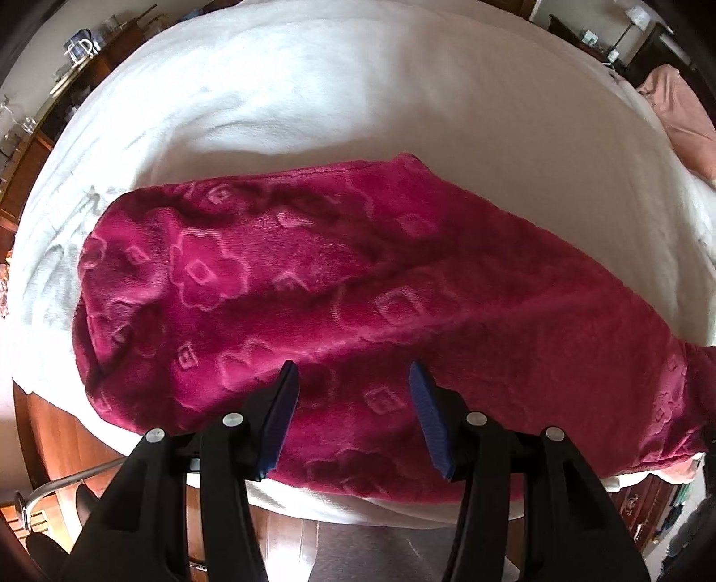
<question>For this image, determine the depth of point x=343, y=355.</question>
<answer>7.8 inches.</answer>
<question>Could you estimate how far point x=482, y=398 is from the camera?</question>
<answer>7.4 inches.</answer>
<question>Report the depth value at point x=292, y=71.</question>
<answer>9.2 inches.</answer>
